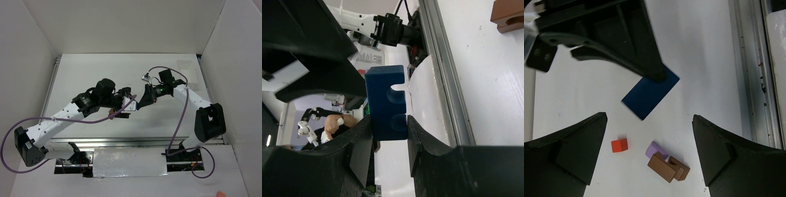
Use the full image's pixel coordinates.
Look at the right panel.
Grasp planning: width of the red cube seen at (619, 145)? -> 3.9 cm.
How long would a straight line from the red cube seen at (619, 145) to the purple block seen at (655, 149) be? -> 9.6 cm.
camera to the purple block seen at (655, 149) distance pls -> 37.1 cm.
